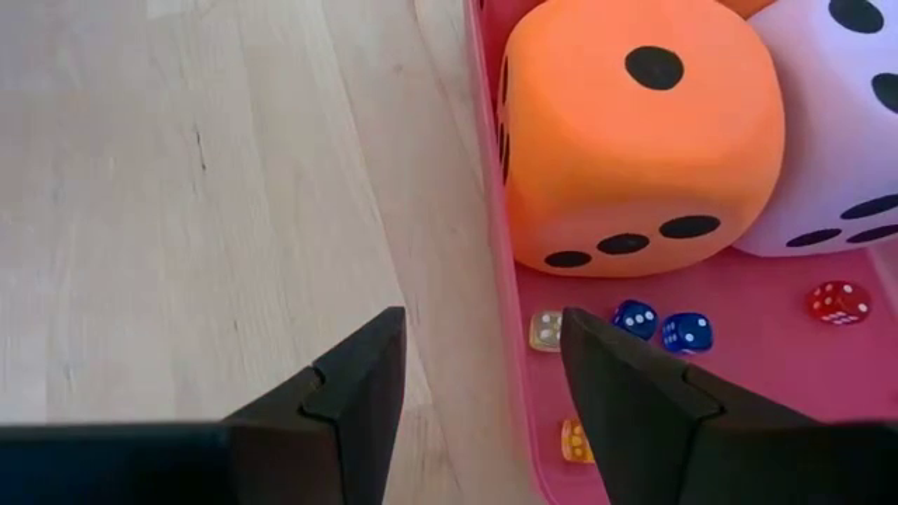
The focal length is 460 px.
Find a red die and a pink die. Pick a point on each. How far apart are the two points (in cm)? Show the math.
Red die: at (839, 299), depth ≈ 18.2 cm
Pink die: at (831, 212), depth ≈ 15.2 cm
Gap across the image ≈ 4.4 cm
Depth gap = 18.2 − 15.2 = 3.0 cm
Distance = √(gap across the image² + depth gap²) = √(4.4² + 3.0²) = 5.3 cm
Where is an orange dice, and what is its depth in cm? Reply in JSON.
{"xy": [640, 105], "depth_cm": 12.7}
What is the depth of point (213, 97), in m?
0.226
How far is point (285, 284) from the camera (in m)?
0.190
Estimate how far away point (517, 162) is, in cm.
14.4
